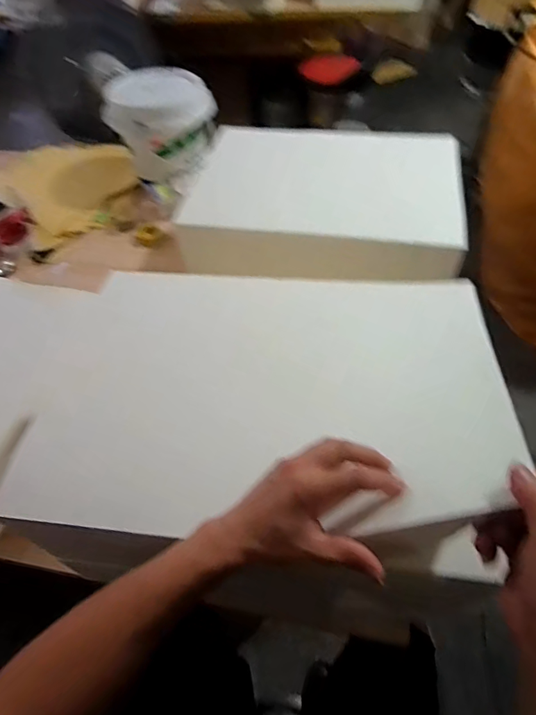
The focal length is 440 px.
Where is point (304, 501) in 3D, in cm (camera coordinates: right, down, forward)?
(3.0, 12.0, 36.8)

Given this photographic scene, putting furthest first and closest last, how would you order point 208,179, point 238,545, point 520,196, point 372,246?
point 520,196 > point 208,179 > point 372,246 > point 238,545

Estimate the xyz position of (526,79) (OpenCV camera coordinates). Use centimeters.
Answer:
(82.7, -88.7, 141.6)

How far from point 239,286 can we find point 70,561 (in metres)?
0.447

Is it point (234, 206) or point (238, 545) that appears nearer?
point (238, 545)

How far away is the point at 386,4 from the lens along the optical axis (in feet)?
7.280

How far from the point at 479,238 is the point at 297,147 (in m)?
1.217

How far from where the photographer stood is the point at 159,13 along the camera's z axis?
2298 mm

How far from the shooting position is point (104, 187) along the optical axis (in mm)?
1523

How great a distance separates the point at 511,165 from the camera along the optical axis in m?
1.648

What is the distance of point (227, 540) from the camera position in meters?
0.380

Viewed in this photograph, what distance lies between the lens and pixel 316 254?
86.4cm

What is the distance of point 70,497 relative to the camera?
0.647m

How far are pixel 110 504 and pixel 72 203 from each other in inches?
46.66

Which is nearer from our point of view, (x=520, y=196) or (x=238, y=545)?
(x=238, y=545)

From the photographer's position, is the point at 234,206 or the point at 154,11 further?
the point at 154,11

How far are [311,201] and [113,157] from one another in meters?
0.857

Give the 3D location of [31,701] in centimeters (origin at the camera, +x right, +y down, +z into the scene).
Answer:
(-18.1, 26.3, 33.8)

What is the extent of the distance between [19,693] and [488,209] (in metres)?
2.022

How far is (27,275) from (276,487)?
3.321ft

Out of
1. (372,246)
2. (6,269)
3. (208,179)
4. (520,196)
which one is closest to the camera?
(372,246)

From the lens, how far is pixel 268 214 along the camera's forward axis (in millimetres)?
1018

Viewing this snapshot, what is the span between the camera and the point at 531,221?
1.642m
